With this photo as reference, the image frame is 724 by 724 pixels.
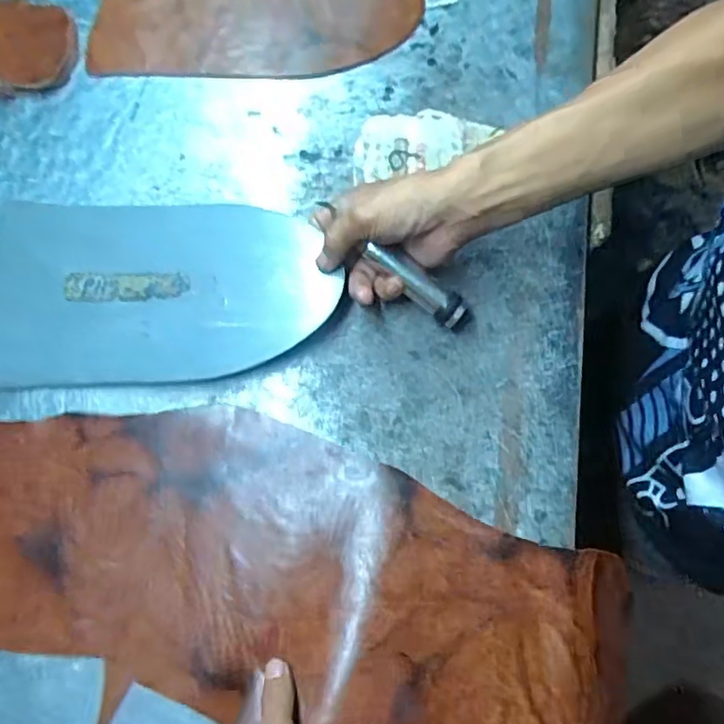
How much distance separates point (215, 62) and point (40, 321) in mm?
284

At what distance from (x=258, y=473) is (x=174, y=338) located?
130 mm

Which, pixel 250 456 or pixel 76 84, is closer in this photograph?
pixel 250 456

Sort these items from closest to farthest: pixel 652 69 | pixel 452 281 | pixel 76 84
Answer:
pixel 652 69
pixel 452 281
pixel 76 84

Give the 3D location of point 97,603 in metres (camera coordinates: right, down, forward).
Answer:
(-0.199, 0.182, 0.418)

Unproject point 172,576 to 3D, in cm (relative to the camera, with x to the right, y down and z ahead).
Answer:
(-14.3, 16.3, 42.0)

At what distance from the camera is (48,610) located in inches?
16.45

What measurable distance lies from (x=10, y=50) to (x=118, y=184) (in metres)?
0.180

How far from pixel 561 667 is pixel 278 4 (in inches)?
24.38

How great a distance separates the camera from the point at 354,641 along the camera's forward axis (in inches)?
14.74

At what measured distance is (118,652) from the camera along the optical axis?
1.329 ft

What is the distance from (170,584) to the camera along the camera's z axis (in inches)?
16.48

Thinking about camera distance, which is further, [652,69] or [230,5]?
[230,5]

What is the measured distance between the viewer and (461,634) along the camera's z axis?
378mm

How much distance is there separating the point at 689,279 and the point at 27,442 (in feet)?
1.913

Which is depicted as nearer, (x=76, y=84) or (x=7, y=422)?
(x=7, y=422)

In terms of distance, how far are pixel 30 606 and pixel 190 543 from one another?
12.6 cm

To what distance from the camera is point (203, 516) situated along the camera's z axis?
431 millimetres

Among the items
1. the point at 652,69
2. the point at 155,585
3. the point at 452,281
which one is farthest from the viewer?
the point at 452,281

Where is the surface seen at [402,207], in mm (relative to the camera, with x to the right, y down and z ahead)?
(30, -108, 407)

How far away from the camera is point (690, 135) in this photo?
14.05 inches

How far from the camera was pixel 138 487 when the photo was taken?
43.9cm

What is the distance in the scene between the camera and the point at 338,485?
1.413 feet
